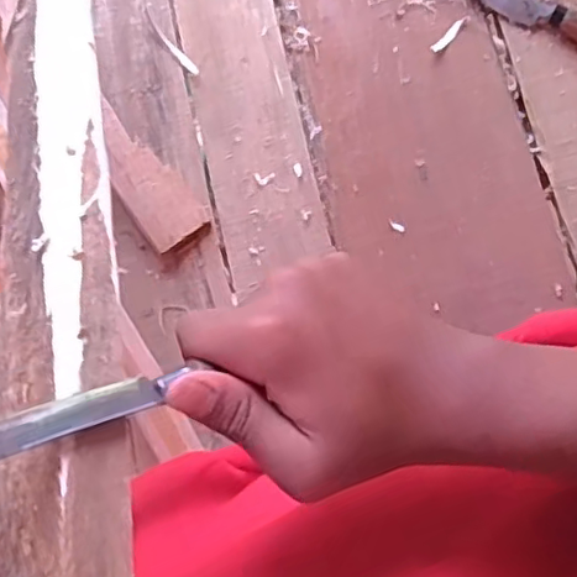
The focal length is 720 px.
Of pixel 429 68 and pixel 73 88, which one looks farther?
pixel 429 68

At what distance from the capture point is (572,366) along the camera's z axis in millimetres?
300

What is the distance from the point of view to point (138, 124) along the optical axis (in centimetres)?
59.5

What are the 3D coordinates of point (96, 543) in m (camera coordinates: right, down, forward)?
(-0.063, 0.084, 0.248)

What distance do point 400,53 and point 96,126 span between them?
1.144 ft

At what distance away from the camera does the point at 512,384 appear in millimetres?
292

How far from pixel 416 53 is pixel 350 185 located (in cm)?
13.1

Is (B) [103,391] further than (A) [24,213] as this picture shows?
No

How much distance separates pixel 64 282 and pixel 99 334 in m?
0.026

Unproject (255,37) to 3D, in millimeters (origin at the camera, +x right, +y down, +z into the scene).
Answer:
(-27, -210, 600)

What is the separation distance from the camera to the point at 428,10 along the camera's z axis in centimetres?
60.4

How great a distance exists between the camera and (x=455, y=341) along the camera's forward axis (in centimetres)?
30.1

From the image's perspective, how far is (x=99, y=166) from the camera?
32.0cm

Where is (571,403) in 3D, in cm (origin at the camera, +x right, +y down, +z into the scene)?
(11.5, 4.6, 28.7)

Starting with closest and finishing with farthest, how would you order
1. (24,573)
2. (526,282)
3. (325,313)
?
(24,573), (325,313), (526,282)

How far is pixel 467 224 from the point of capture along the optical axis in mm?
566

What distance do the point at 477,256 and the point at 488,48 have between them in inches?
7.15

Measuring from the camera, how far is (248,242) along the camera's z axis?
1.867ft

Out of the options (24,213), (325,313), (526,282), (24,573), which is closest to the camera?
(24,573)

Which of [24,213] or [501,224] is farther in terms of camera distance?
[501,224]

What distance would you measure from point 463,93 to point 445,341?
13.96 inches

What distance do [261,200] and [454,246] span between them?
15.7 centimetres

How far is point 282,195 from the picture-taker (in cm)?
57.1
